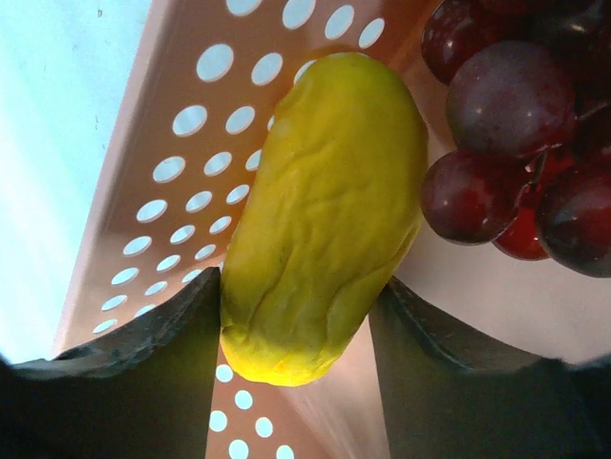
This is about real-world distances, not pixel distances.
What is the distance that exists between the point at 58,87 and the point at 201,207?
7.78 inches

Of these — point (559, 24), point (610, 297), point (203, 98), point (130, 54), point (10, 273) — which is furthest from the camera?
point (10, 273)

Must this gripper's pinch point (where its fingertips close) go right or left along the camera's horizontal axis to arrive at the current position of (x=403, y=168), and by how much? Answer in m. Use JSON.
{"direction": "right", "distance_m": 0.026}

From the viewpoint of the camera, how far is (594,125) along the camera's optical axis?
0.229ft

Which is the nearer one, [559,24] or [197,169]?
[559,24]

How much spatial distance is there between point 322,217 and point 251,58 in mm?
40

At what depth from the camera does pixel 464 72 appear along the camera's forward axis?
0.238ft

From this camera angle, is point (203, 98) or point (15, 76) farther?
point (15, 76)

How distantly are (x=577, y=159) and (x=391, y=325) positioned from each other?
2.44 inches

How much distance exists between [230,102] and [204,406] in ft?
0.265

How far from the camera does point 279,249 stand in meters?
0.107

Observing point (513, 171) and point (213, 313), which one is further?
point (213, 313)

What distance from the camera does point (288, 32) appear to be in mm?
90

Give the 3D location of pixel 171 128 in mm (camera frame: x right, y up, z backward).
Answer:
(-30, 22, -90)

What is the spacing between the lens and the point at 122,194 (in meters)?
0.095

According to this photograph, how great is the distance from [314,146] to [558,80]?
0.170 ft

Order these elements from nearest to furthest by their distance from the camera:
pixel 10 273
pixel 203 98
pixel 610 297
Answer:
pixel 203 98 → pixel 610 297 → pixel 10 273

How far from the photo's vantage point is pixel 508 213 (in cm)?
8.1

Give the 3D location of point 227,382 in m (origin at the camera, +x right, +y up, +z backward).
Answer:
(-0.036, -0.070, -0.187)

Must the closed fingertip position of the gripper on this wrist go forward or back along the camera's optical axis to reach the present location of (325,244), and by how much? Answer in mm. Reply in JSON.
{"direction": "back", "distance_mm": 44}

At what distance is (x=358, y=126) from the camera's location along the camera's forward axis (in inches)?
3.86

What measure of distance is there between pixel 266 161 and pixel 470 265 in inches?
2.85

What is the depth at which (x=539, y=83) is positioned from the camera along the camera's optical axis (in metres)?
0.065

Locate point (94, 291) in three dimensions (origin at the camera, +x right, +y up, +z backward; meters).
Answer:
(-0.062, -0.018, -0.119)

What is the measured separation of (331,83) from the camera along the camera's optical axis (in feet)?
0.323

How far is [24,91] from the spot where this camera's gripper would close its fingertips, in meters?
0.260

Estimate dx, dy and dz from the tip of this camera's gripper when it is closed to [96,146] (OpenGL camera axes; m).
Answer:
(-0.123, 0.067, -0.094)
